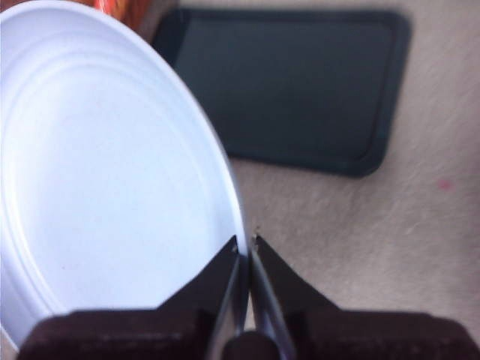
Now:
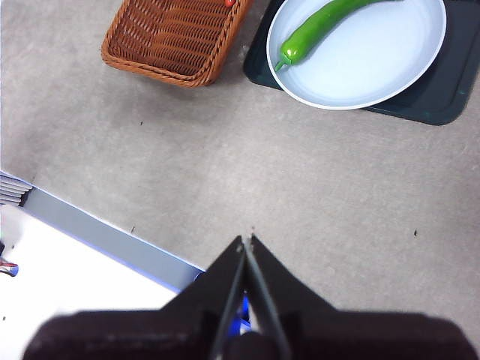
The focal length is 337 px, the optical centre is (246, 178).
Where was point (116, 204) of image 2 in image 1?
out of view
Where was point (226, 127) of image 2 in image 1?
hidden
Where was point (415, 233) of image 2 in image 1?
hidden
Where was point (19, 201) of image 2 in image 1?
out of view
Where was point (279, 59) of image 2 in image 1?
hidden
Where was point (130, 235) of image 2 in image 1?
out of view
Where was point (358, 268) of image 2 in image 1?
out of view
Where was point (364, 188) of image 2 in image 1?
hidden
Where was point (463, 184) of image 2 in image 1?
[398, 253]
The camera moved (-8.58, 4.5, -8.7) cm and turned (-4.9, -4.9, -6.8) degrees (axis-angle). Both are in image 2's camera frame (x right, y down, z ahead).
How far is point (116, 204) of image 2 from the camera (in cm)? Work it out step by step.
In image 1: out of view, so can't triangulate
Depth by eye ≈ 48.3 cm
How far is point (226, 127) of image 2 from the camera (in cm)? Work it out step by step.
In image 1: hidden, so can't triangulate
Depth by eye ≈ 45.4 cm
